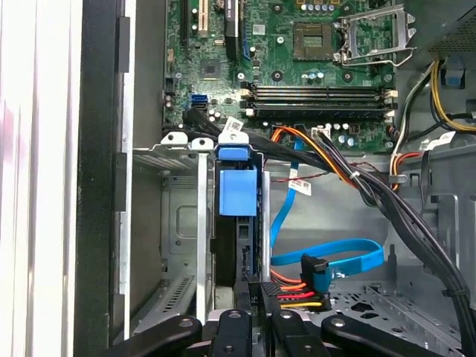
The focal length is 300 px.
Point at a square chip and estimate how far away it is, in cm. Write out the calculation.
Pixel: (313, 37)
Edges: (294, 42), (332, 42)
Size in the image = 332 − 294 = 38 px
Real size ≈ 4.0 cm
Depth = focal length × real size ÷ size in the image = 300 × 4.0 ÷ 38 = 31.6 cm
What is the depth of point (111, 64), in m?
0.156
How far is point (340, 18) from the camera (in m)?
0.313
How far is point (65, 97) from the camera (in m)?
0.333
